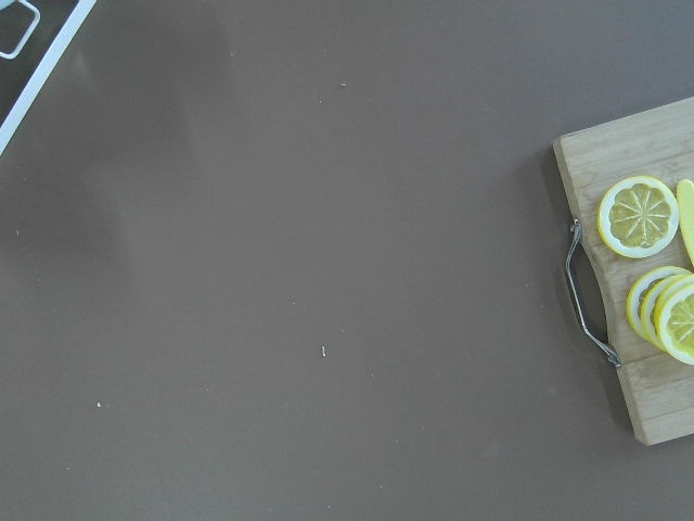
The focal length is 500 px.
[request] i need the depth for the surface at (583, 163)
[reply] around 36.9 cm
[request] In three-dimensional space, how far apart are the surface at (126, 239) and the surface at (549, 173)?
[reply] around 33.4 cm
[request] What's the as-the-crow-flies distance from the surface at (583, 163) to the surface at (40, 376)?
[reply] around 45.2 cm
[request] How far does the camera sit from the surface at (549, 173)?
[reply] around 38.6 cm
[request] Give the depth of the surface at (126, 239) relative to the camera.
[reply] around 40.0 cm
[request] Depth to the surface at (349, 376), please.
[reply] around 39.5 cm
